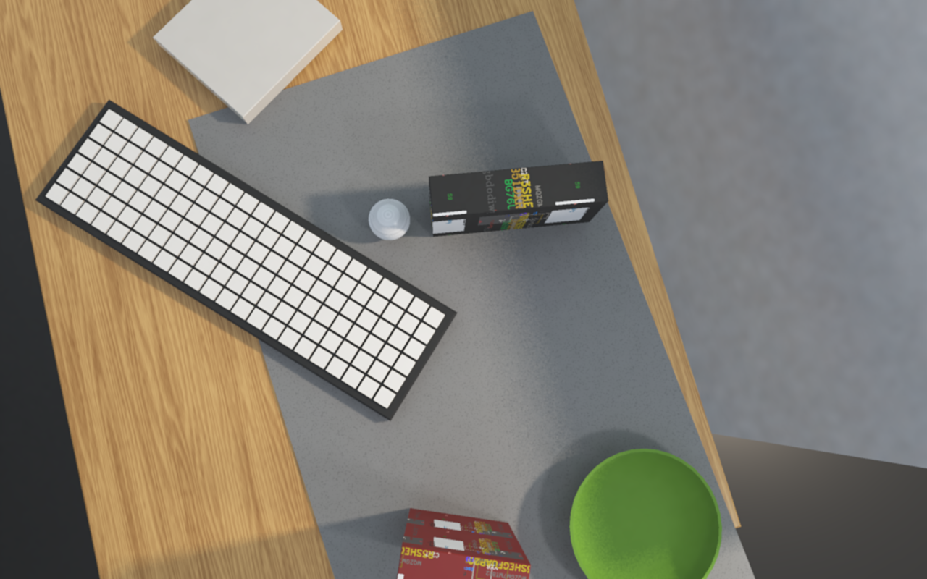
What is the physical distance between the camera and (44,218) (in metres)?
0.748

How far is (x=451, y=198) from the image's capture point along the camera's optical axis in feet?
2.211

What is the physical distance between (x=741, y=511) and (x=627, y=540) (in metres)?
1.013

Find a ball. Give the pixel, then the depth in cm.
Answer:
[389,219], 71.7 cm

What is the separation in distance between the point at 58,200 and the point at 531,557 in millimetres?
607

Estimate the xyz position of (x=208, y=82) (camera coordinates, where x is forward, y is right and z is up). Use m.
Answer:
(0.752, -0.270, 0.219)

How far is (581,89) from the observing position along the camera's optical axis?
79.1cm

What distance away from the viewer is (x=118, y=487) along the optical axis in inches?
28.08

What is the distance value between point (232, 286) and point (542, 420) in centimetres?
34.7

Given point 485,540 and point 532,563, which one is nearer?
point 485,540

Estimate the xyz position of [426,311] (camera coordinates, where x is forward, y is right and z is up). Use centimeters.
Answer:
(73.3, -3.8, -2.3)

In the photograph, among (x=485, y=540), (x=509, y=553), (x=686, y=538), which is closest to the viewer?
(x=509, y=553)

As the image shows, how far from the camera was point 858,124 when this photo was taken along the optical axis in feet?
2.459

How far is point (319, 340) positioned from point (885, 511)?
1.475 meters

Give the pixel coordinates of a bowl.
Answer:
(645, 519)

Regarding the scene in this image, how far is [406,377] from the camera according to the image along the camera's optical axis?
2.373 ft

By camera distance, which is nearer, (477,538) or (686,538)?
(477,538)

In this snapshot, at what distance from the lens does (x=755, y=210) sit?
100.6 centimetres

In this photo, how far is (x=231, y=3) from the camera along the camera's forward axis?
0.765 meters
